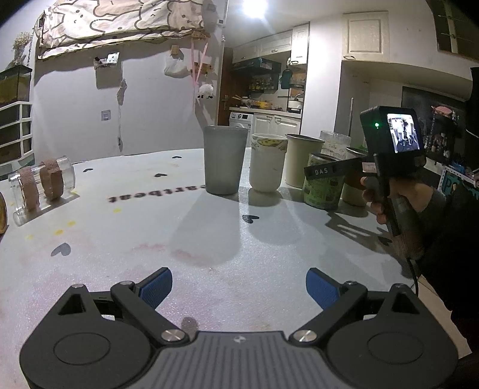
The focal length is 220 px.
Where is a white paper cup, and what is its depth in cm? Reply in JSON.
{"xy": [268, 147], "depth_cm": 36.0}
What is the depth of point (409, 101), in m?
1.31
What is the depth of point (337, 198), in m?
0.37
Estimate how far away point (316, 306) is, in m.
0.18
